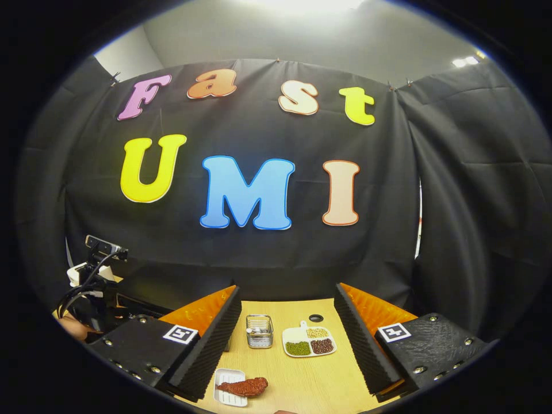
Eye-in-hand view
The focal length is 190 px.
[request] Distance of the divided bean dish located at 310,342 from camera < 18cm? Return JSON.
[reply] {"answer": false}
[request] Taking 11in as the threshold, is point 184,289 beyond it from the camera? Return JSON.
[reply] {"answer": true}
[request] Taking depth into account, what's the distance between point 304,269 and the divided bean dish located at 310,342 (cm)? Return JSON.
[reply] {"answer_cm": 34.1}
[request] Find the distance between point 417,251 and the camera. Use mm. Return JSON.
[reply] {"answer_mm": 659}
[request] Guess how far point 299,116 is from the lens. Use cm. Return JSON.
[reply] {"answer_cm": 69.8}
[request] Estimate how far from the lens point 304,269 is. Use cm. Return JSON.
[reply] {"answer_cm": 69.1}
